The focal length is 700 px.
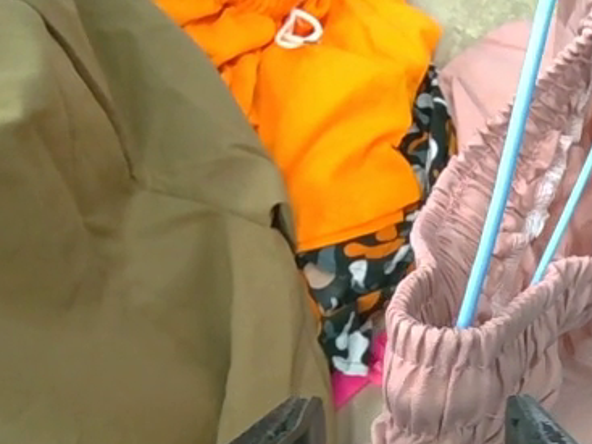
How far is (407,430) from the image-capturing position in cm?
16.1

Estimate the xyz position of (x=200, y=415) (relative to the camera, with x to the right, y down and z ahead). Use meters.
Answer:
(-0.064, 0.135, 0.494)

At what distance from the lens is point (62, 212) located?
0.42 metres

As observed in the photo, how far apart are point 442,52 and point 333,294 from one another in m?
0.28

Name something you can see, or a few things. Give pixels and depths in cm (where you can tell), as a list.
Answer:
- waistband (466, 341): 15.5 cm
- stiff hanger (510, 142)

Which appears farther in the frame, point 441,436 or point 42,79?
point 42,79

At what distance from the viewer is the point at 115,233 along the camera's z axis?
49.6 centimetres

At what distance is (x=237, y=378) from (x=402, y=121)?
0.25m

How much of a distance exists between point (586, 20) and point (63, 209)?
0.30m

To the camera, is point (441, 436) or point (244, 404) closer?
point (441, 436)

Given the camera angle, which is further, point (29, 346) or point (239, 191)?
point (239, 191)

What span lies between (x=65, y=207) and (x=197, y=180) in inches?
4.80

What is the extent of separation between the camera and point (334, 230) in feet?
1.87

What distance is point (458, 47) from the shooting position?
685 millimetres

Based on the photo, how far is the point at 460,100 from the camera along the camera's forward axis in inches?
24.21

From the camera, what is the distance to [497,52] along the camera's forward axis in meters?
0.65

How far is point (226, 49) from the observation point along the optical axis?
24.01 inches

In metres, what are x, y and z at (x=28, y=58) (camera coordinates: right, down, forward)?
(-0.128, -0.079, 0.389)
